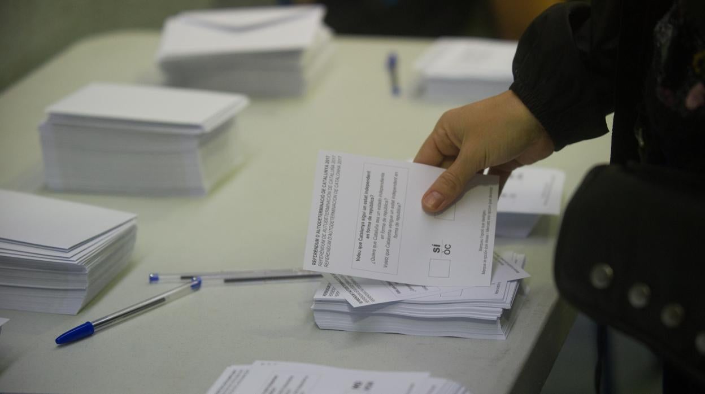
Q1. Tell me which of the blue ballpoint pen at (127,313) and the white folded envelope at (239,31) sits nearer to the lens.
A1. blue ballpoint pen

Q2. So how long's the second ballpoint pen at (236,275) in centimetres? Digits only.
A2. 13.9

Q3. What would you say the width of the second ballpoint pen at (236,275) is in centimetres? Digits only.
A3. 0.8

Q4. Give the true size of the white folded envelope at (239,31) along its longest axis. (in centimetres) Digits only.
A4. 19.0

